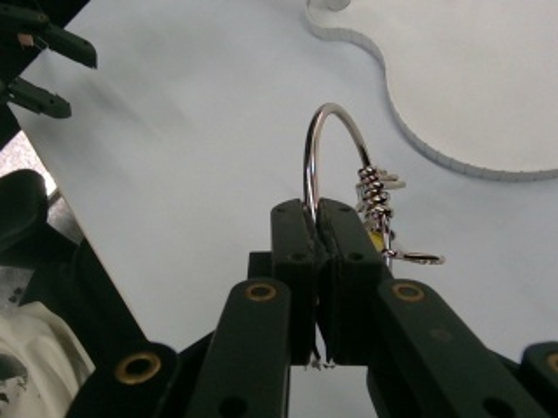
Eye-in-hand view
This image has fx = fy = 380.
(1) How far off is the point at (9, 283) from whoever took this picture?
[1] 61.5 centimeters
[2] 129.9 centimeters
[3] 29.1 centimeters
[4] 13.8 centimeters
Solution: [2]
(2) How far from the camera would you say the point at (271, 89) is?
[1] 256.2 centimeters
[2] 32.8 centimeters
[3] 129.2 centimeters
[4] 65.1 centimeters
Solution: [2]
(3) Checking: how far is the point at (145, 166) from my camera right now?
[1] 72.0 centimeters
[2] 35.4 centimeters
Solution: [2]
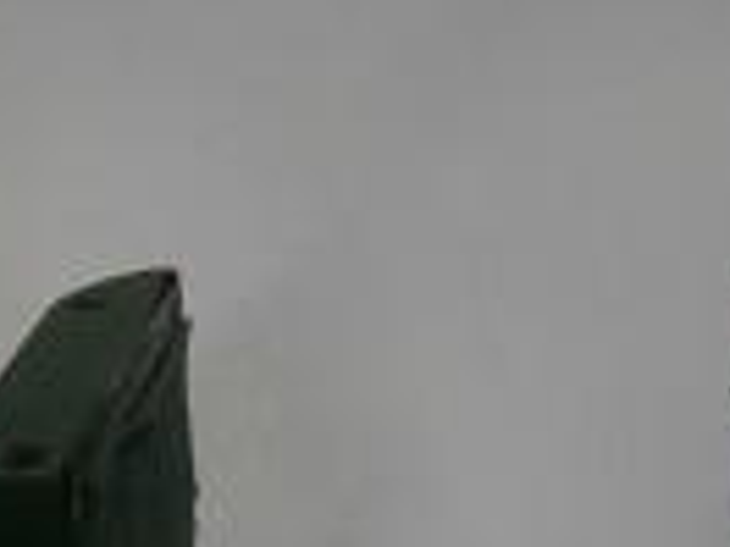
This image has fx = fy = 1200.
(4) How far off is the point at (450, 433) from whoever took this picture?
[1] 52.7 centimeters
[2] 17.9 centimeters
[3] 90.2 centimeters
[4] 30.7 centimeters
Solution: [2]
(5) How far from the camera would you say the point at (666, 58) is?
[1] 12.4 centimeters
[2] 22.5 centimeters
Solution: [2]
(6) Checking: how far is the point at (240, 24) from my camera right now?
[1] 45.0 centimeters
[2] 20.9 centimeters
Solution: [2]
